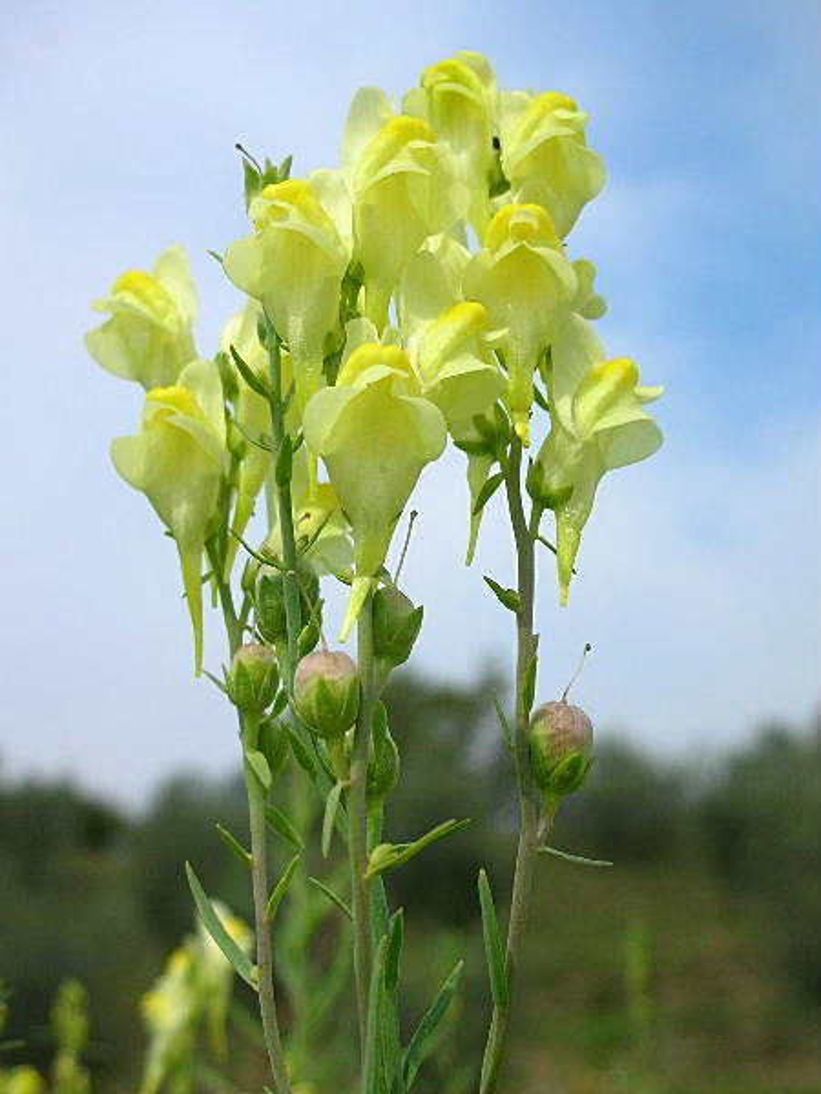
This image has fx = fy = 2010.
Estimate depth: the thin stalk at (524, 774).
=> 0.206 metres
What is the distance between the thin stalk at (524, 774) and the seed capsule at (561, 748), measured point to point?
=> 0.006 metres
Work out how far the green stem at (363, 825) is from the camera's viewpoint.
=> 0.199 metres
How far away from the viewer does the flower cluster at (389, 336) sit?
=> 0.213 metres
